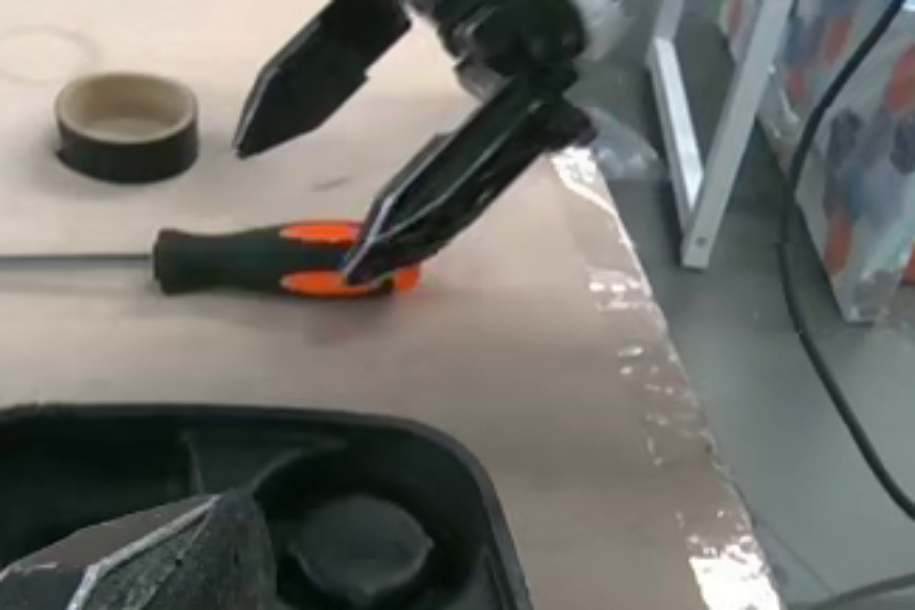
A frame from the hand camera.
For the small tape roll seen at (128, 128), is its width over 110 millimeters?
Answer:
No.
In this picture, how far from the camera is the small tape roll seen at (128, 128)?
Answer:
Approx. 38.9 centimeters.
